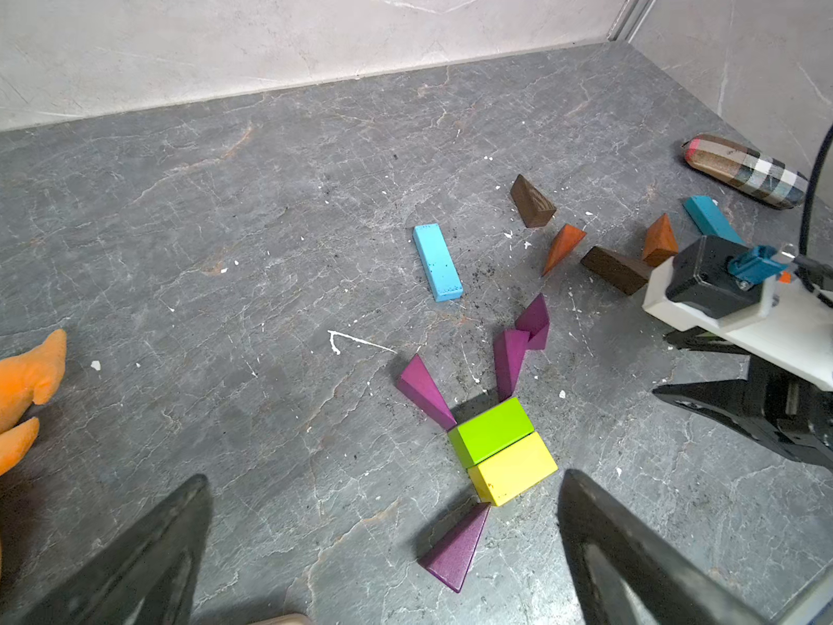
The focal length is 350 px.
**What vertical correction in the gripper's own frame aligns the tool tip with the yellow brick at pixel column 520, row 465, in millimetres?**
142 down

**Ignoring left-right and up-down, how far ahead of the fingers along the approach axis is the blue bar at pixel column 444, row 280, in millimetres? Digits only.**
269

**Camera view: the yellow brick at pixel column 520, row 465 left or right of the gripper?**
right

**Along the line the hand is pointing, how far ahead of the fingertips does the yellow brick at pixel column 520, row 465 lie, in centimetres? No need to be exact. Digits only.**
12

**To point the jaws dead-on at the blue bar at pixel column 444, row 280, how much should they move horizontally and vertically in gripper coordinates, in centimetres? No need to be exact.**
6 right, 6 down

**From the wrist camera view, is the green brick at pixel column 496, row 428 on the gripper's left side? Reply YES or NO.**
NO

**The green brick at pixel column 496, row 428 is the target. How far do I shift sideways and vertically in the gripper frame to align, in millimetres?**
90 right, 126 down

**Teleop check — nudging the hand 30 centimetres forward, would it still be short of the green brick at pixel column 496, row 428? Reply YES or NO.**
NO

